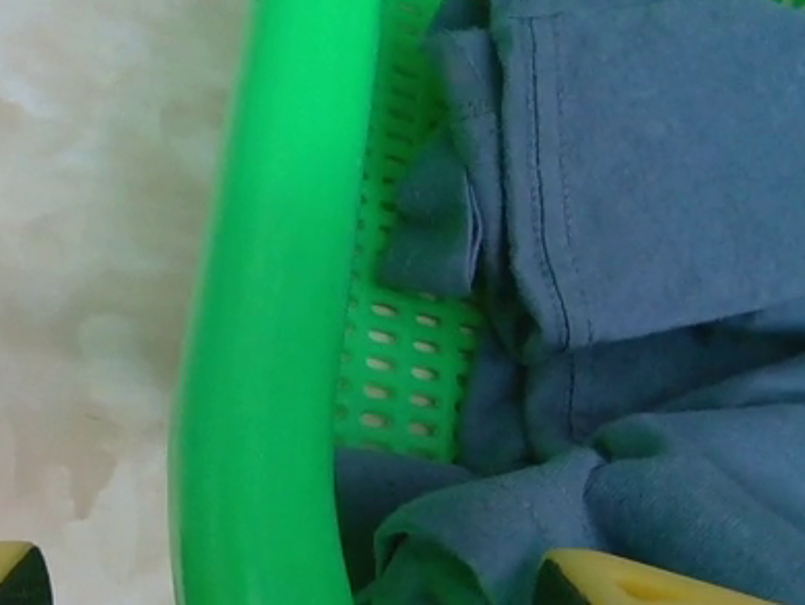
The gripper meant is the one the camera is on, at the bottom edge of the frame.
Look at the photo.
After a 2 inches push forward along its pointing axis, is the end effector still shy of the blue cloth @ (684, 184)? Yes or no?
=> Yes
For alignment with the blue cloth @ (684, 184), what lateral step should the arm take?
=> 8.3 centimeters right
